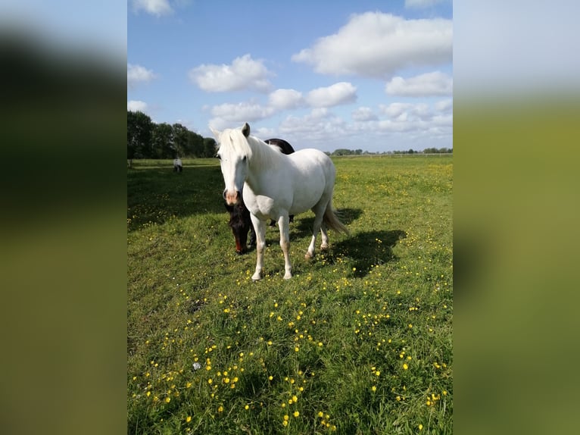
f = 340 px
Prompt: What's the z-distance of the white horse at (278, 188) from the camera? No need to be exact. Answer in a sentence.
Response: The camera depth at the white horse at (278, 188) is 11 feet.

